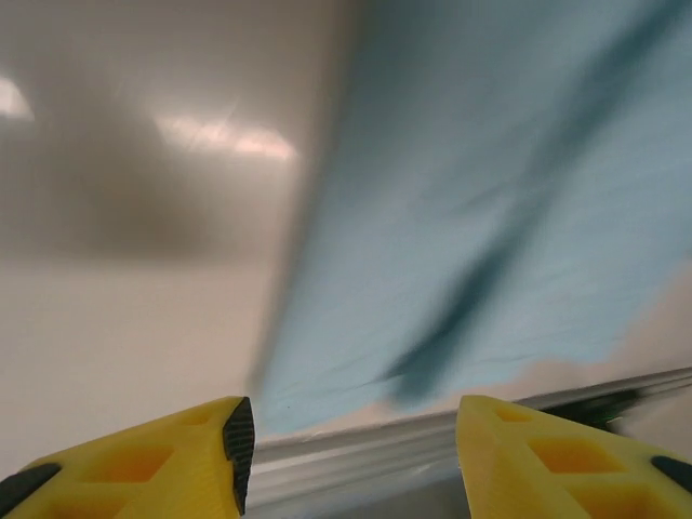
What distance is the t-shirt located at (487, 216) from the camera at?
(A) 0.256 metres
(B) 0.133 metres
B

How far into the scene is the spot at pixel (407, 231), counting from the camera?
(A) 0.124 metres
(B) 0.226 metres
A

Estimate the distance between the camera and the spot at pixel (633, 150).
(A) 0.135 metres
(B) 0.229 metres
A

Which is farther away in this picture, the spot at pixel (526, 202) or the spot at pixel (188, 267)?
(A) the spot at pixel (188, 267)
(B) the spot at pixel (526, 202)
B

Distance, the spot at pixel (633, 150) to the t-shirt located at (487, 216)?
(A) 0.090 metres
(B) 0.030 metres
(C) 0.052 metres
C

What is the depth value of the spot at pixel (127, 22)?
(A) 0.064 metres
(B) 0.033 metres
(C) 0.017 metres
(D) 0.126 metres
A

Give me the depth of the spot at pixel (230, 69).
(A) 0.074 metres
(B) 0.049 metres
A

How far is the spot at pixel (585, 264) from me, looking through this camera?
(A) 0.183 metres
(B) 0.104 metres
A

